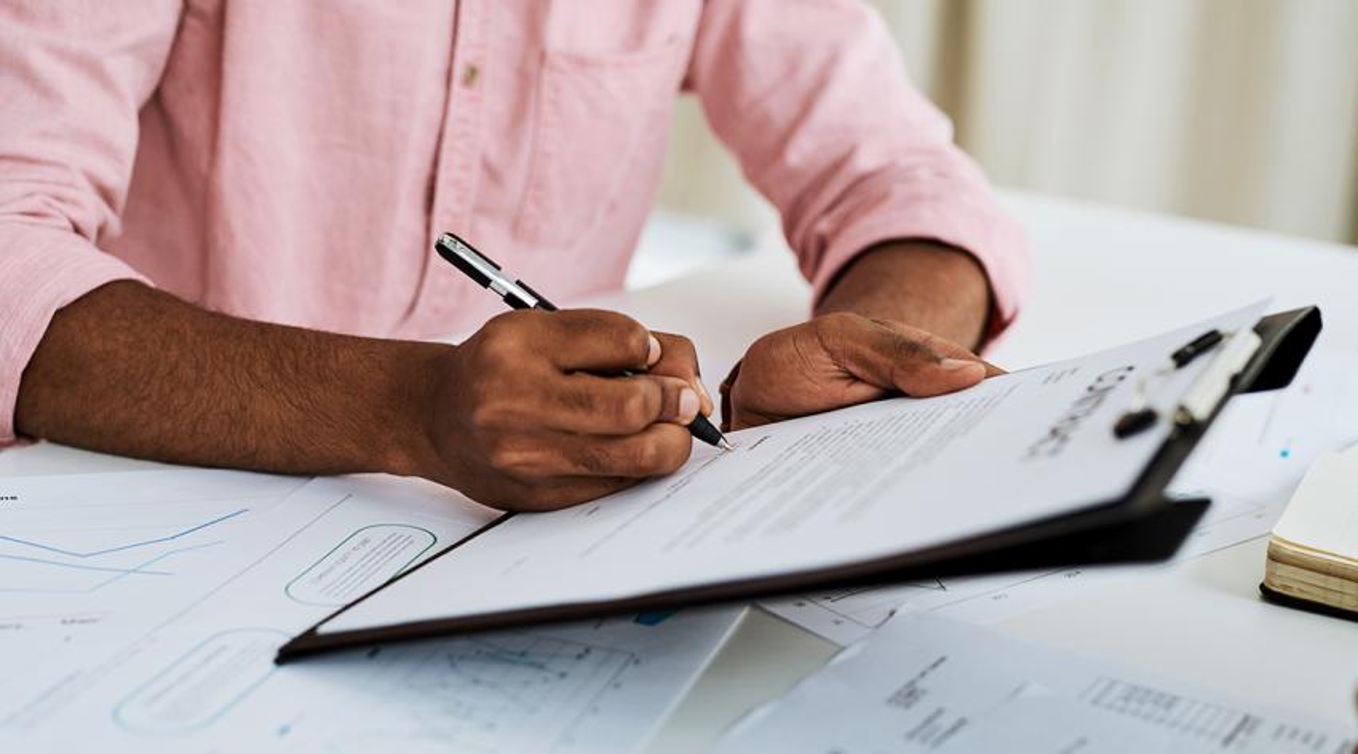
the black clipboard @ (978, 555) max extent - 12.0 inches
the black clipboard @ (978, 555) vs the pen @ (534, 301) nearer - the black clipboard
the shirt cuff @ (946, 230) measured width - 4.0 inches
